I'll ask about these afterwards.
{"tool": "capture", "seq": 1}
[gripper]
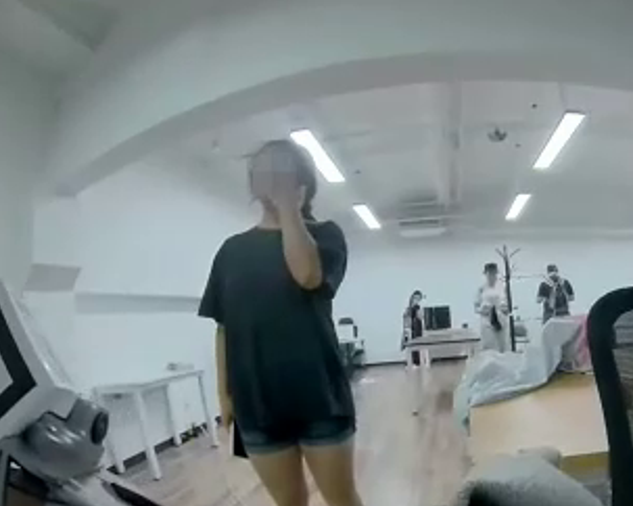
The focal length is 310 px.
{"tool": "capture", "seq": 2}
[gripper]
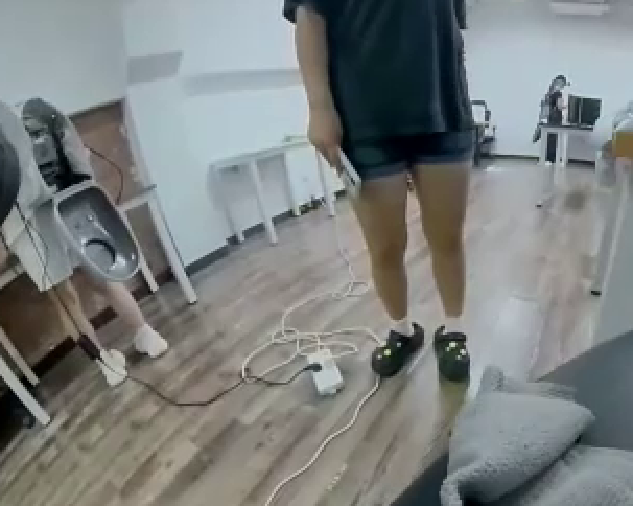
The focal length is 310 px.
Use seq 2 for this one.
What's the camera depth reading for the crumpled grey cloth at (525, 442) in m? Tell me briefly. The crumpled grey cloth at (525, 442) sits about 0.08 m away.
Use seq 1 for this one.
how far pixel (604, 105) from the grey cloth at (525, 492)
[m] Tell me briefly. Best guess: 3.81 m.
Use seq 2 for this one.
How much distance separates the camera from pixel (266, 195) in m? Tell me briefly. Around 3.41 m.
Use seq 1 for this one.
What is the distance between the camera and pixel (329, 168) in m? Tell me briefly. Depth: 4.02 m.
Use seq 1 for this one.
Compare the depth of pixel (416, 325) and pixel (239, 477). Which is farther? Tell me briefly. Pixel (416, 325) is further.
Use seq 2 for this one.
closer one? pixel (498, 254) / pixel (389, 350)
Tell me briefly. Pixel (389, 350), I think.
